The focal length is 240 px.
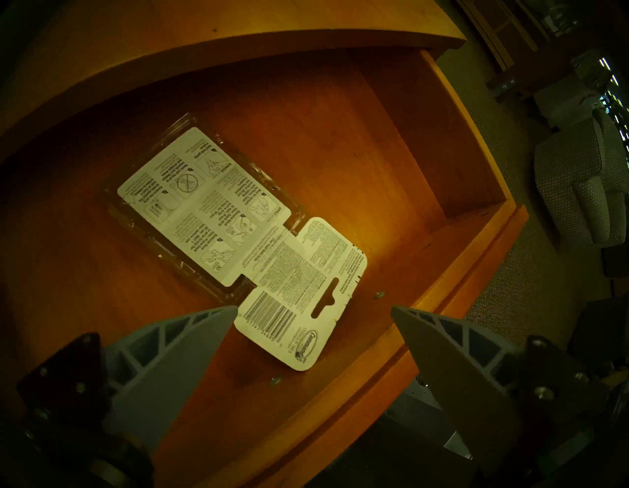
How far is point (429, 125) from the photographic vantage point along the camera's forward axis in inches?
9.44

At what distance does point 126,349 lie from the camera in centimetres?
6.1

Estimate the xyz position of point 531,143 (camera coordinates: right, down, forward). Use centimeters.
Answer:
(185.6, -86.5, 168.5)

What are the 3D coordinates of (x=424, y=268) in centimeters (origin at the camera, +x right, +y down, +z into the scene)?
(8.7, 1.8, 18.4)

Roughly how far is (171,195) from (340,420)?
15.8 cm

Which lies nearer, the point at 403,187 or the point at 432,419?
the point at 403,187

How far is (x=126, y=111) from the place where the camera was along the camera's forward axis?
16.0cm

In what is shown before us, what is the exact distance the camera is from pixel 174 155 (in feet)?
0.478

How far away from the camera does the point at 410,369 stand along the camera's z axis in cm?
12.9

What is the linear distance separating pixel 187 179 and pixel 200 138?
0.032 m

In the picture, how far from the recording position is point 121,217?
0.130m

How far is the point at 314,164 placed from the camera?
0.725ft

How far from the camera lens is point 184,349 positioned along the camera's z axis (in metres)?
0.073

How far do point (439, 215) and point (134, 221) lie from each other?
0.298m

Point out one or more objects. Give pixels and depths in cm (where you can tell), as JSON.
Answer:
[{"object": "clear blister pack", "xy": [204, 204]}, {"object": "barcode", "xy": [268, 315], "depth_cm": 14.8}]

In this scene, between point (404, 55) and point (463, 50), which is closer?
point (404, 55)

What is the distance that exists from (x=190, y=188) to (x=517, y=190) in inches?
75.43

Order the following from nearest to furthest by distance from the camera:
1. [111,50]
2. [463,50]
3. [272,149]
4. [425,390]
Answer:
1. [111,50]
2. [272,149]
3. [425,390]
4. [463,50]
